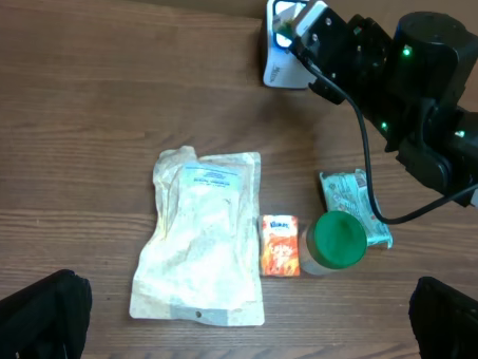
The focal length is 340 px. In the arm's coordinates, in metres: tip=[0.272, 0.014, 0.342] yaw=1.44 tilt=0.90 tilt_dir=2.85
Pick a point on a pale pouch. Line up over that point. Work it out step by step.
Pale pouch: pixel (197, 275)
Where the gripper would land: (187, 317)
Offset right in the picture ≈ 0.010 m
Offset up in the picture ≈ 0.047 m
Picture right, in the arm's axes = (cos(yaw), sin(yaw)) = (cos(1.44), sin(1.44)) = (0.130, 0.991)
Picture up, in the arm's axes = (-sin(yaw), cos(yaw)) = (-0.991, 0.130)
Move = offset right × picture right + offset up × picture up = 0.010 × (0.130, 0.991) + 0.047 × (-0.991, 0.130) = (-0.045, 0.016) m
Target = tip + move = (0.272, 0.014) + (-0.045, 0.016) = (0.227, 0.030) m
Distance to move = √((-0.045)² + 0.016²) = 0.048 m
Lined up before the move (within 0.02 m)? 0.048 ≥ 0.02, so no
